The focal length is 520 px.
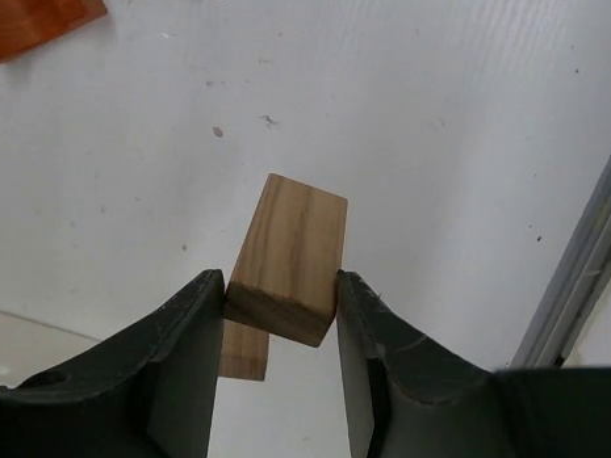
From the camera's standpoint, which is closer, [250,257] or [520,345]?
[250,257]

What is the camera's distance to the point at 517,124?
268 mm

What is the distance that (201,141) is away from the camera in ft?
0.872

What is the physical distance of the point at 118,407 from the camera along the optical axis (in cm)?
6.4

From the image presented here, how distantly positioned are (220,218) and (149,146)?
5.4 centimetres

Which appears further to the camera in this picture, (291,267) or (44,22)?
(44,22)

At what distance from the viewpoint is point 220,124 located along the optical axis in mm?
262

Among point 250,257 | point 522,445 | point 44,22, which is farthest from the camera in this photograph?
point 44,22

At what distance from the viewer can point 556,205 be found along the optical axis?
288 mm

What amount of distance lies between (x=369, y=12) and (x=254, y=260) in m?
0.156

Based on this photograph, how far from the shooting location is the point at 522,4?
24.3 centimetres

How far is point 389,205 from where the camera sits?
0.934 feet

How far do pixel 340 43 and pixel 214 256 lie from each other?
5.28 inches

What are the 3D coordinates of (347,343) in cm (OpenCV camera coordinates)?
(0.9, 2.4, 11.0)

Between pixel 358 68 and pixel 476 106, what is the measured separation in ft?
0.211

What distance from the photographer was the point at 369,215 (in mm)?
287

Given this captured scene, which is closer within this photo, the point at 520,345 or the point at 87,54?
the point at 87,54

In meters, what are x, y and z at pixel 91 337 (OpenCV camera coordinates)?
(-0.132, 0.067, 0.314)

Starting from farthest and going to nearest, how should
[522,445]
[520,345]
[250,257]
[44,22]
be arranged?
[520,345] > [44,22] > [250,257] > [522,445]

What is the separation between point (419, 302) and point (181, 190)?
0.154 meters

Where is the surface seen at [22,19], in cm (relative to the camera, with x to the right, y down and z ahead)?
(-12.7, -9.4, 22.6)

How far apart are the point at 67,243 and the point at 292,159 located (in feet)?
0.447

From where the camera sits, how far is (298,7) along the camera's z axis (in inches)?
9.46
